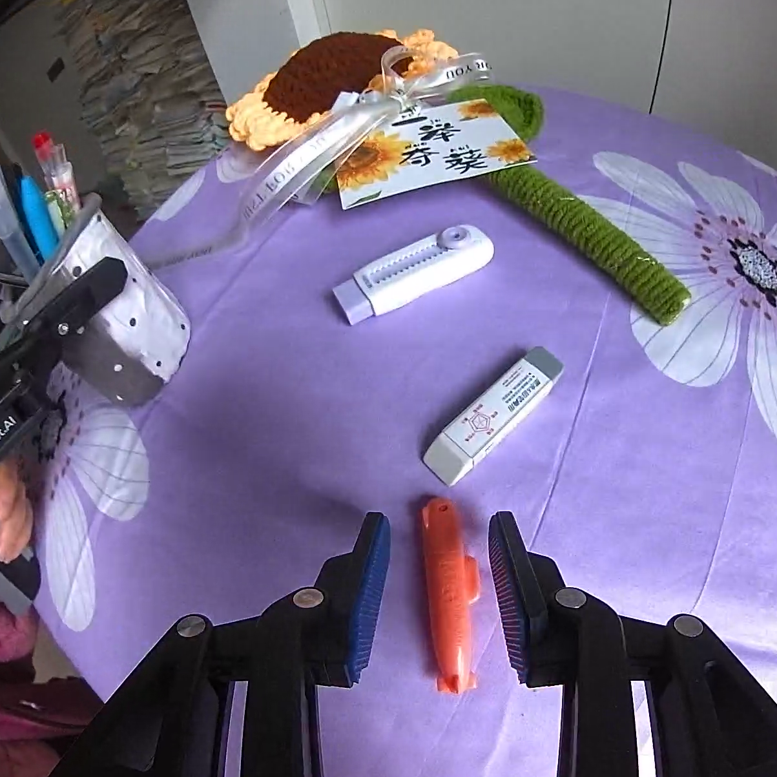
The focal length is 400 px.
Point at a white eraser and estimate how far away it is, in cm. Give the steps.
Location: (507, 402)
Edges: (433, 471), (556, 358)
Span in the image = √((556 − 433)² + (471 − 358)²) = 167 px
Real span ≈ 6.4 cm
Distance = focal length × real span / span in the image = 400 × 6.4 / 167 = 15.3 cm
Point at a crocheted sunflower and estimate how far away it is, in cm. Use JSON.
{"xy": [295, 96], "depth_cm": 21.3}
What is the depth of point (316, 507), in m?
0.142
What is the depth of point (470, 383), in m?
0.159
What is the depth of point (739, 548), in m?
0.120
